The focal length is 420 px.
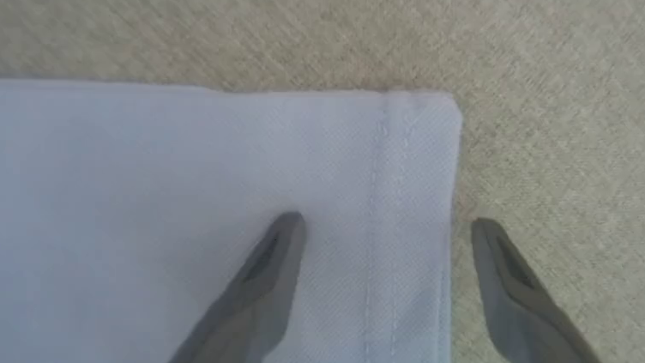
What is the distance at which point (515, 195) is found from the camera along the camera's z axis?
113 mm

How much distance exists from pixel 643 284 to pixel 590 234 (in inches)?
1.01

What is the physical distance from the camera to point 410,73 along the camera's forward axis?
11.1cm

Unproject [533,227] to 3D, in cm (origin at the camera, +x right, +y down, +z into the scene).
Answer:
(6.0, 1.3, 11.4)

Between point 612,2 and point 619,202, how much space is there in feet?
0.192

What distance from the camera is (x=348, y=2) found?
0.358ft

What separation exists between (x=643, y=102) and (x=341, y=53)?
0.291 ft

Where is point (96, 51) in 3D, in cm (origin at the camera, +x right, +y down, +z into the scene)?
(-5.3, -3.1, 10.6)

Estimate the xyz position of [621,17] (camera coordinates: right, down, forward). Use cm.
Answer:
(8.6, -4.8, 11.3)

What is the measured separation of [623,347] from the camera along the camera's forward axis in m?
0.117

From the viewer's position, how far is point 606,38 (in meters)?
0.114

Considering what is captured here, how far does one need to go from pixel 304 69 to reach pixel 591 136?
8.4 cm

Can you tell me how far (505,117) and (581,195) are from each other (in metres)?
0.032

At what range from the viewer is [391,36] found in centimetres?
11.0

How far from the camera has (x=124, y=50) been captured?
0.348 ft

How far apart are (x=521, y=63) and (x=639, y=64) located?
0.036m

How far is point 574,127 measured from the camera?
11.5 cm

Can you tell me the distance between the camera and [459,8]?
0.365 ft
